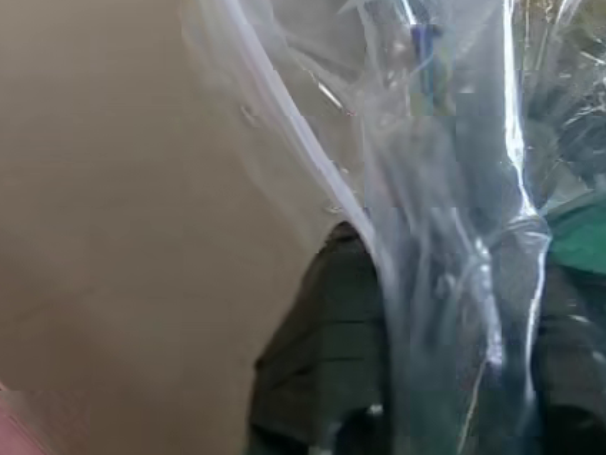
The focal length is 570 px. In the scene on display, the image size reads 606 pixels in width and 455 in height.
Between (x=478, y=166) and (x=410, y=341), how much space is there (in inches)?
0.94

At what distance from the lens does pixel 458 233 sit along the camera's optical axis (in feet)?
0.22

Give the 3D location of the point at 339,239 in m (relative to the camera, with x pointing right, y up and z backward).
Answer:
(0.005, -0.002, -0.081)

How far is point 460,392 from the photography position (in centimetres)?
6.4

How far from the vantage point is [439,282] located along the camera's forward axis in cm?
6.7

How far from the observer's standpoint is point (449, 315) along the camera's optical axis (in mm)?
66

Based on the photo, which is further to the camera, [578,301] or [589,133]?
[589,133]

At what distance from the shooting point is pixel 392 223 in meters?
0.07

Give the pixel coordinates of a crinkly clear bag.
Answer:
[480, 113]

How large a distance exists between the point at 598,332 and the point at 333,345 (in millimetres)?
31

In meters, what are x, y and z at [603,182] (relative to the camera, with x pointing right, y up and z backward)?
(0.052, 0.008, -0.092)

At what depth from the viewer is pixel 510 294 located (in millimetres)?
64

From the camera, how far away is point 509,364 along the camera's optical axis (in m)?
0.06

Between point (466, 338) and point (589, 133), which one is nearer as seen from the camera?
point (466, 338)

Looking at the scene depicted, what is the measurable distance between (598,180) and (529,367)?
0.05 meters

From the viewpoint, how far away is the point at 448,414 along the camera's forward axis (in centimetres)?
6.4
